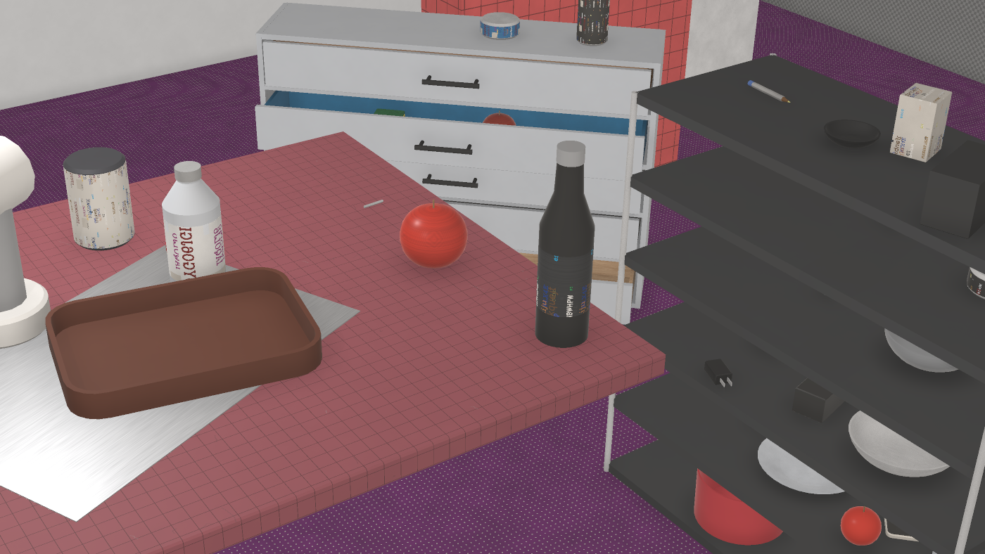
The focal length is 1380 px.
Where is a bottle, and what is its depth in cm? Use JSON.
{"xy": [193, 226], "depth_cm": 157.4}
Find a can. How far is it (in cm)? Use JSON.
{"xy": [99, 198], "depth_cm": 167.0}
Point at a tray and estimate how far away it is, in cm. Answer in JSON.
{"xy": [181, 342], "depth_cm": 152.3}
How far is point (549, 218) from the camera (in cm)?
147.2
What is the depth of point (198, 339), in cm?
152.8
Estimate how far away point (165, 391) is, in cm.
141.4
